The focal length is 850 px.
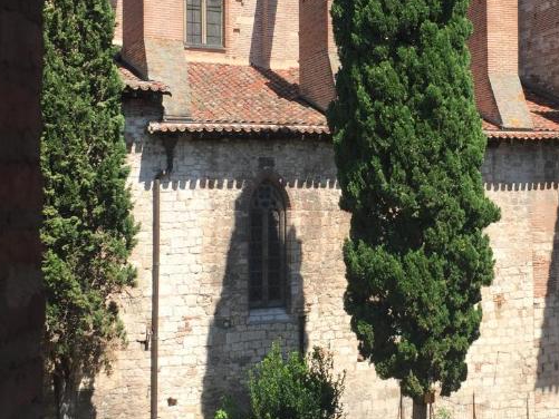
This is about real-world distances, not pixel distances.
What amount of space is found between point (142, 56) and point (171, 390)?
5.38 meters

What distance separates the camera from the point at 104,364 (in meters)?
13.1

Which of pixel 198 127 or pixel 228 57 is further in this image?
pixel 228 57

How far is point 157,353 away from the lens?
13.4 metres

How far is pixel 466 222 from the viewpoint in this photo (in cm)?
1215

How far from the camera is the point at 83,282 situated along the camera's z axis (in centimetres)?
1227

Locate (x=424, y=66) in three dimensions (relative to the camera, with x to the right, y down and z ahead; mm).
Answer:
(2068, -2047, 11933)

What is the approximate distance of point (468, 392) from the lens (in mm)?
15073

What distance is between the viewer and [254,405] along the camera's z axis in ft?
39.5

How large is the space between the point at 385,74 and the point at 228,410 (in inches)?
226

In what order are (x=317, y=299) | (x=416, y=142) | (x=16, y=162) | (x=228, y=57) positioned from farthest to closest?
(x=228, y=57) > (x=317, y=299) > (x=416, y=142) > (x=16, y=162)

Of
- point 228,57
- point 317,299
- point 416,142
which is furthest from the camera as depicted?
point 228,57

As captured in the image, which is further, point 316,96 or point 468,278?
point 316,96

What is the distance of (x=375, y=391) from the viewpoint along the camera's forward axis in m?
14.6

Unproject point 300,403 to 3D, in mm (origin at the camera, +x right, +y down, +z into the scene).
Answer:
(303, 2662, 11720)

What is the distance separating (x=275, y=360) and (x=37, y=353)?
9.78 metres

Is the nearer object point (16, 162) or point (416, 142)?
point (16, 162)

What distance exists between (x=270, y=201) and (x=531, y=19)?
29.9 feet

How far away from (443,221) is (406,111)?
64.6 inches

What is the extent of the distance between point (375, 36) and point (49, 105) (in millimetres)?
4573

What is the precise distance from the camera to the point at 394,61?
12.1 meters

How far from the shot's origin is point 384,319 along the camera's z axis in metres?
12.0

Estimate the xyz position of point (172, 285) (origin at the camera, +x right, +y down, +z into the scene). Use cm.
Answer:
(-164, 118, 1346)
